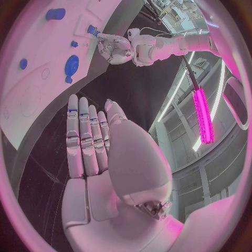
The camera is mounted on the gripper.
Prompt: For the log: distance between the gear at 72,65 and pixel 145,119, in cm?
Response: 132.9cm

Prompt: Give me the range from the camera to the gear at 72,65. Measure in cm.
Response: 15.6cm

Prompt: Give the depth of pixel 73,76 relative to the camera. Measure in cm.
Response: 21.2cm

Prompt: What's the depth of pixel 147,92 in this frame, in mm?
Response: 1149mm

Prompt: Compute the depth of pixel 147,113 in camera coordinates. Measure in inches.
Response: 51.2in

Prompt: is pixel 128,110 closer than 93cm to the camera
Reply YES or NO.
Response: NO

